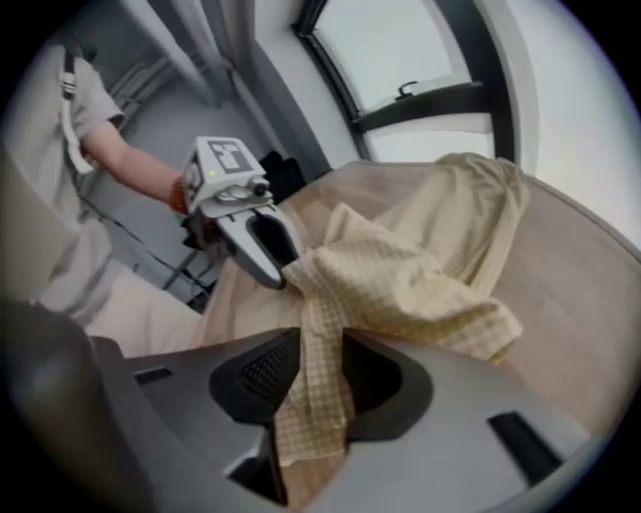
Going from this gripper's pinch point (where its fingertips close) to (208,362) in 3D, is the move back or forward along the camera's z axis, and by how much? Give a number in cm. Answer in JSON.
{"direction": "back", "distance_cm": 5.9}

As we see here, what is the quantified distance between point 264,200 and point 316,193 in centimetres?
39.6

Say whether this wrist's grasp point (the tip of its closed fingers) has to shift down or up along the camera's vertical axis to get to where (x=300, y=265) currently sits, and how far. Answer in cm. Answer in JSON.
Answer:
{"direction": "up", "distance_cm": 4.1}

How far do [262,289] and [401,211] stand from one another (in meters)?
0.284

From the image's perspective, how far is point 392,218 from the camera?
8.69 inches

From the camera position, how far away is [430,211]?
19.6 cm

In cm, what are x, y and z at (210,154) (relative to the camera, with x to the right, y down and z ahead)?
(-12.0, -10.9, 12.7)

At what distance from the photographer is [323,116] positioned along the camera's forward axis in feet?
2.592

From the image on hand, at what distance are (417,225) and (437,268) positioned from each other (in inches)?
3.00

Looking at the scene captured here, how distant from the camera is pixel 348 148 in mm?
939

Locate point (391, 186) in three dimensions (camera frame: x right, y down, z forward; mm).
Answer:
(157, -149, 301)

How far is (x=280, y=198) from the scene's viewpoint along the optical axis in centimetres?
119.1

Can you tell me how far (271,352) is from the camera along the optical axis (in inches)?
2.97

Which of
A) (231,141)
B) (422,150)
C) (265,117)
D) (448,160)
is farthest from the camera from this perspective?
(265,117)

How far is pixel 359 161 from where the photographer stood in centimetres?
64.1

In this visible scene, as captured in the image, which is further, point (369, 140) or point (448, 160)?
point (369, 140)

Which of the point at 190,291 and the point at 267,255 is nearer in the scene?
the point at 267,255

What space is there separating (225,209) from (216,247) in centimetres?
6.5

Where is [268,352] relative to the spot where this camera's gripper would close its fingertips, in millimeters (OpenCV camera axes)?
(-21, 1, -34)

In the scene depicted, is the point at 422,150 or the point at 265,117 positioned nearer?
the point at 422,150

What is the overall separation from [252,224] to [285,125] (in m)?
1.637

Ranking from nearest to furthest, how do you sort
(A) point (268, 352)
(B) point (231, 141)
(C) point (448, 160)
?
(A) point (268, 352) < (B) point (231, 141) < (C) point (448, 160)

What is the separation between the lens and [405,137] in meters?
0.637

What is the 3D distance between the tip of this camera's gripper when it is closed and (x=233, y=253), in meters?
0.115

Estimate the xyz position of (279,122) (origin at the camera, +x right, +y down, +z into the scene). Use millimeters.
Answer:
(-417, -1357, 1244)

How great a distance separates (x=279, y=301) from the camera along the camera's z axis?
23.1 centimetres

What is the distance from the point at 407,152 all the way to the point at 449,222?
2.726 ft
